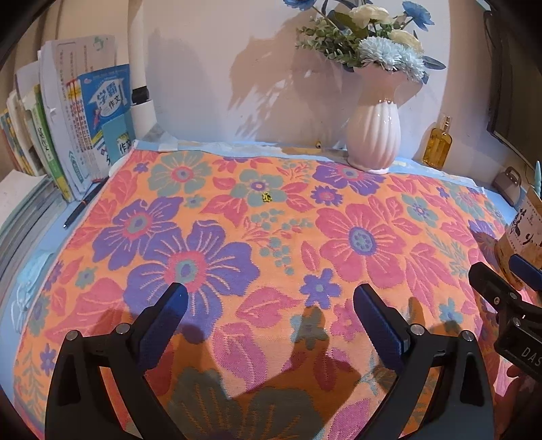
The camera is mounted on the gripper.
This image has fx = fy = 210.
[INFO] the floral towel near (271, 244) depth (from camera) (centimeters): 19
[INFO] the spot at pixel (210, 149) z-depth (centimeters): 32
